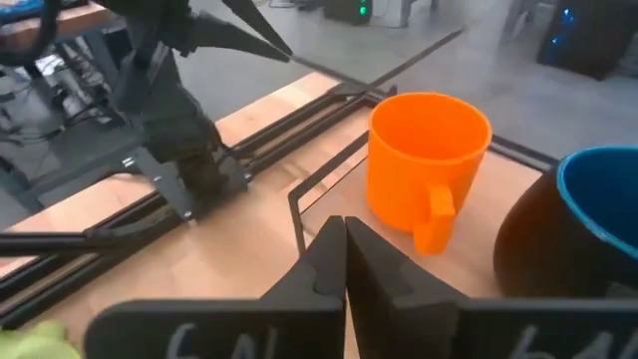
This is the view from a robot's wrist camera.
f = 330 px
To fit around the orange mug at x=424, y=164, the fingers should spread 8.0cm.
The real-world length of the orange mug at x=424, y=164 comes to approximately 11.4cm.
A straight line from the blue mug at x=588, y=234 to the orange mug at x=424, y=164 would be 9.1cm long.
